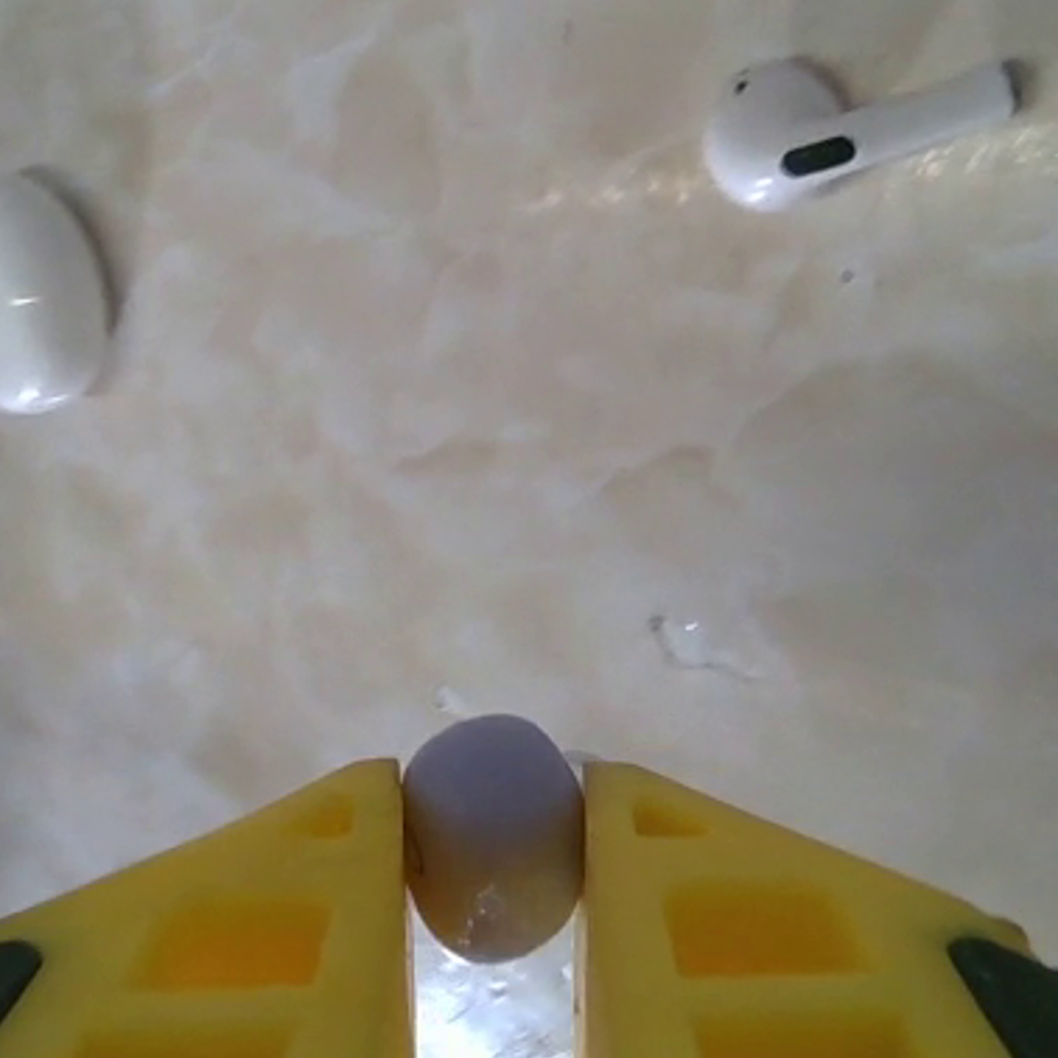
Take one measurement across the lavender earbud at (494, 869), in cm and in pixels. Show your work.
Real size ≈ 1.9 cm
Edges: (494, 715), (494, 964)
Size in pixels = 964 - 715 = 249 px
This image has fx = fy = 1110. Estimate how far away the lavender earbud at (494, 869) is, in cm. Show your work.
Depth = focal length * real size / size in pixels = 1110 * 1.9 / 249 = 8.5 cm
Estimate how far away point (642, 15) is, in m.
0.139
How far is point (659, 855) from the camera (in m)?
0.074
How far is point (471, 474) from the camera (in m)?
0.177
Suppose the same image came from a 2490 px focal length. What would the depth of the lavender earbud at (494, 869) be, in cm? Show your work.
Depth = focal length * real size / size in pixels = 2490 * 1.9 / 249 = 19.0 cm
